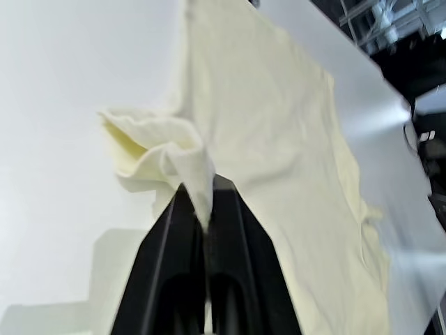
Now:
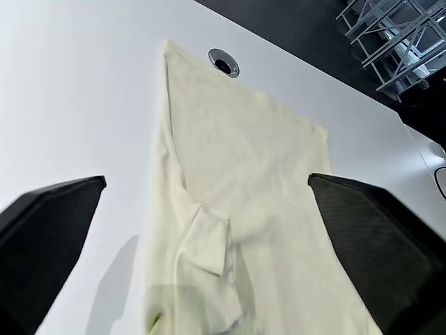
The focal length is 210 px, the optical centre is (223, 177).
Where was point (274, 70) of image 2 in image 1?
[285, 2]
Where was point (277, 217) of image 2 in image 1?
[299, 157]
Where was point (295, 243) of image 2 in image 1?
[314, 181]
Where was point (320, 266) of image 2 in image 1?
[331, 201]
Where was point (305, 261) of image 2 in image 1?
[321, 196]
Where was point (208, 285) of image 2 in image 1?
hidden
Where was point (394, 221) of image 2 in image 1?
on the gripper
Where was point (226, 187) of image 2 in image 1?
[257, 125]
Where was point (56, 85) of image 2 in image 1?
out of view
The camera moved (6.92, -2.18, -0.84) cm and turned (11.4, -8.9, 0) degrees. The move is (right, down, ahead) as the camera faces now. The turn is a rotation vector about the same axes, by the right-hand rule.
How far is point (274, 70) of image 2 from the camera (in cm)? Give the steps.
Match in image 1: (285, 2)
Lens distortion: small
Corrected for the turn = (285, 2) rotated by (-11.4, 8.9, 0) degrees = (312, 56)
Shift in x = 312 - 274 = 38 px
Pixels from centre = 312 - 223 = 89 px
Depth = (focal length · move right - pixels from centre · move ahead) / shift = (210 · 6.92 - 89 · (-0.84)) / 38 = (1453.2 - (-74.76)) / 38 = 1527.96 / 38 = 40.2 cm
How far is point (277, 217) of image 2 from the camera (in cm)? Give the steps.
Match in image 1: (299, 157)
Lens distortion: small
Corrected for the turn = (299, 157) rotated by (-11.4, 8.9, 0) degrees = (339, 199)
Shift in x = 339 - 277 = 62 px
Pixels from centre = 339 - 223 = 116 px
Depth = (focal length · move right - pixels from centre · move ahead) / shift = (210 · 6.92 - 116 · (-0.84)) / 62 = (1453.2 - (-97.44)) / 62 = 1550.64 / 62 = 25.0 cm
